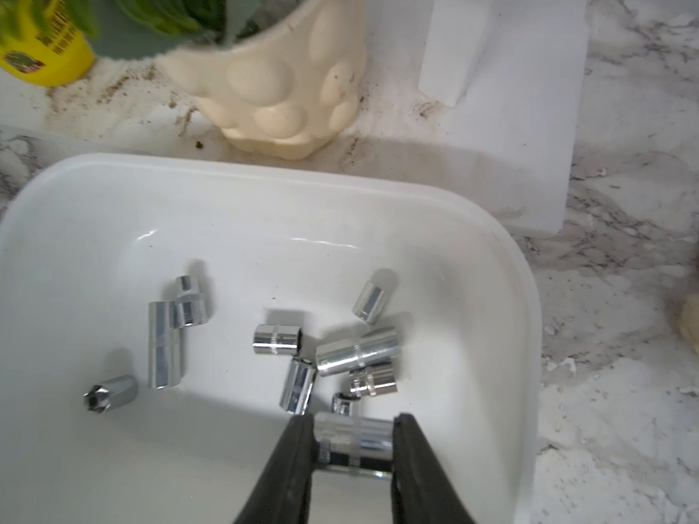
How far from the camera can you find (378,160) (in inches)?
7.17

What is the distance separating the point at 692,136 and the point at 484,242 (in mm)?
168

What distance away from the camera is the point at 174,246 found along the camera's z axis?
0.651ft

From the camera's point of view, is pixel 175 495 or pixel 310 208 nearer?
pixel 310 208

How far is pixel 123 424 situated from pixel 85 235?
0.112 m

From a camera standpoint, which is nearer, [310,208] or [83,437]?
[310,208]

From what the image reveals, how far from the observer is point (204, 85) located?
0.124 meters

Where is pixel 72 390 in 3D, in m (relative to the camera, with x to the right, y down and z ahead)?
(-0.164, 0.071, 0.177)

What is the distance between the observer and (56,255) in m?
0.160

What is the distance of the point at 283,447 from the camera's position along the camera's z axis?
0.078m

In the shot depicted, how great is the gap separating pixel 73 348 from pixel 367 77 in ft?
0.761

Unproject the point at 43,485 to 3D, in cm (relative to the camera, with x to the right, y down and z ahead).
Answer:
(-14.9, 10.2, 14.6)

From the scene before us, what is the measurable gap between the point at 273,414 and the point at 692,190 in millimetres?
272

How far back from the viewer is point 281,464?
0.071m

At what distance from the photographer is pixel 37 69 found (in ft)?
0.610

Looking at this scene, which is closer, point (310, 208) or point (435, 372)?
point (310, 208)

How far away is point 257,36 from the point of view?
105mm

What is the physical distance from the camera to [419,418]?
17.5cm

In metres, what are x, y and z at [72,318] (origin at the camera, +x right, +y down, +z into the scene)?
(-0.161, 0.031, 0.174)

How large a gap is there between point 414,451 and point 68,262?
0.200 meters

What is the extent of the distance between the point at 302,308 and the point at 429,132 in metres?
0.124
